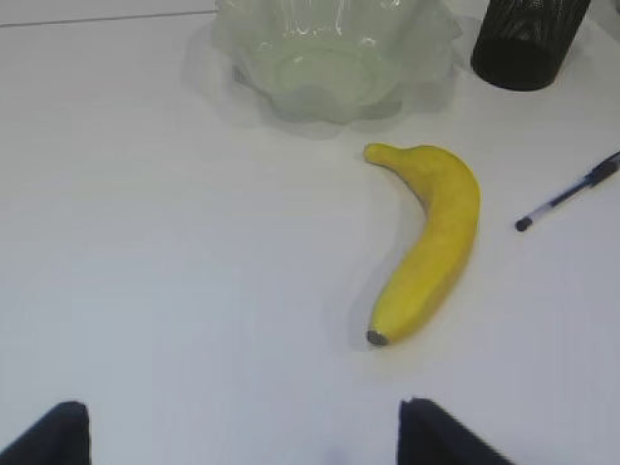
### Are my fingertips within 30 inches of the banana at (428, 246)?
Yep

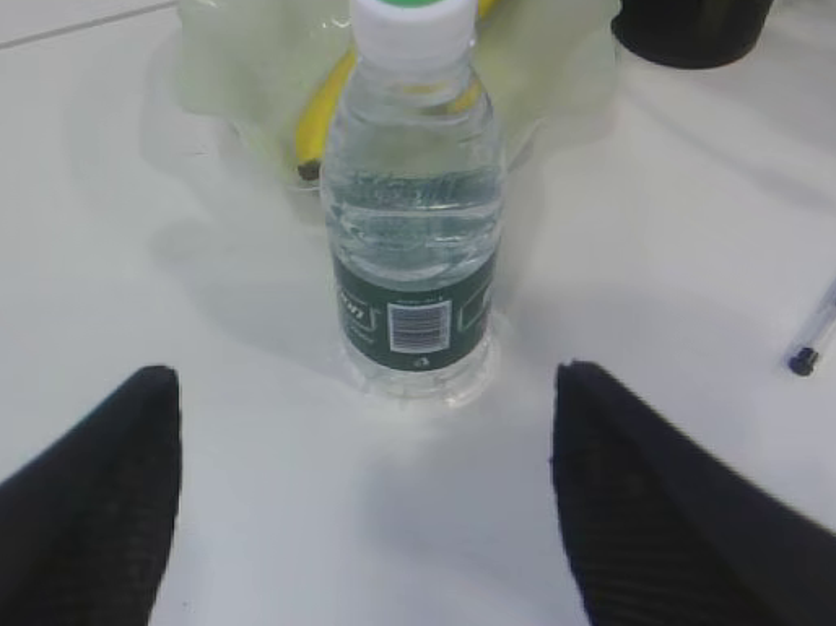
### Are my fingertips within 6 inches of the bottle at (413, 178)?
Yep

